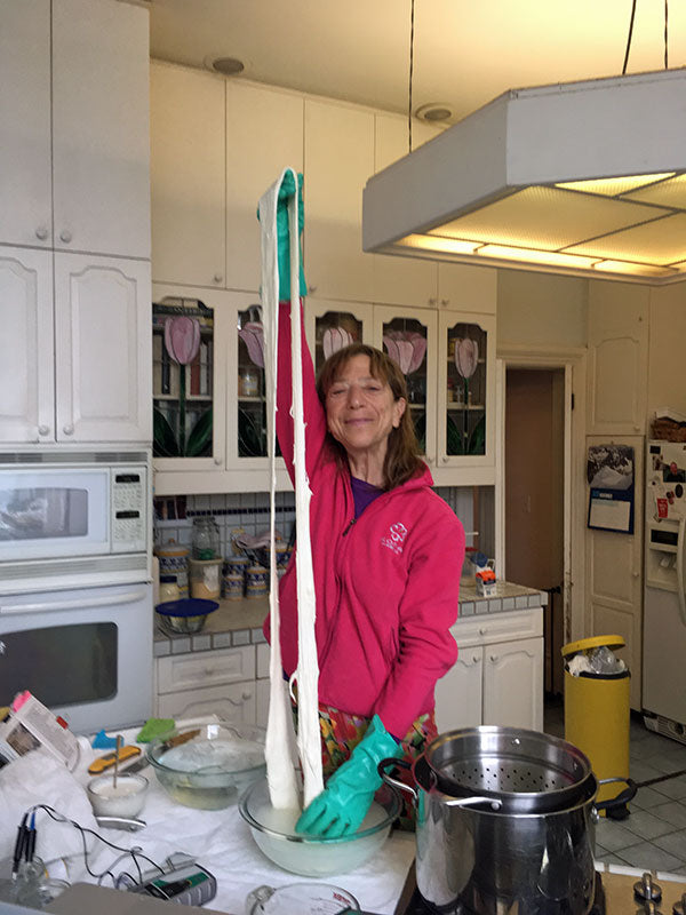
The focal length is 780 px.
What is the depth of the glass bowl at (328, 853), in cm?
105.4
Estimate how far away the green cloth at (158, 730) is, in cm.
152.1
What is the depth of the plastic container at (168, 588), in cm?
307.3
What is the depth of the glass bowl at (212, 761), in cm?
129.0
